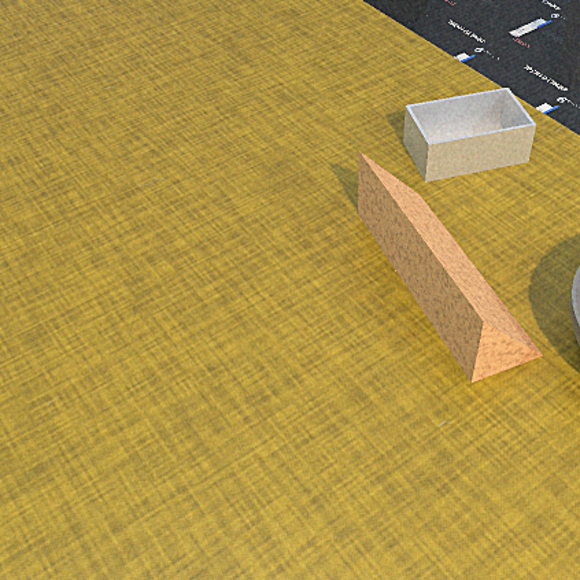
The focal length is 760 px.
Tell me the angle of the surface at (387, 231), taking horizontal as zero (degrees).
90
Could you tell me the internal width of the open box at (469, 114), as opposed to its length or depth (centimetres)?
3.9
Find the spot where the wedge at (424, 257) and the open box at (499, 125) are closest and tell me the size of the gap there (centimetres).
1.3
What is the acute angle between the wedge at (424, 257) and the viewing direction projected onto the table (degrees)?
17
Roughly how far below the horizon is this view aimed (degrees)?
47
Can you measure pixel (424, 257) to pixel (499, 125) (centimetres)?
17.7
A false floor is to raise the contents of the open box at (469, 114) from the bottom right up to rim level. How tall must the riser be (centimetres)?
2.7
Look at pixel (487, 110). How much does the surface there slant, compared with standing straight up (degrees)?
0
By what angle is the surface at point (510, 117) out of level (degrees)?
90
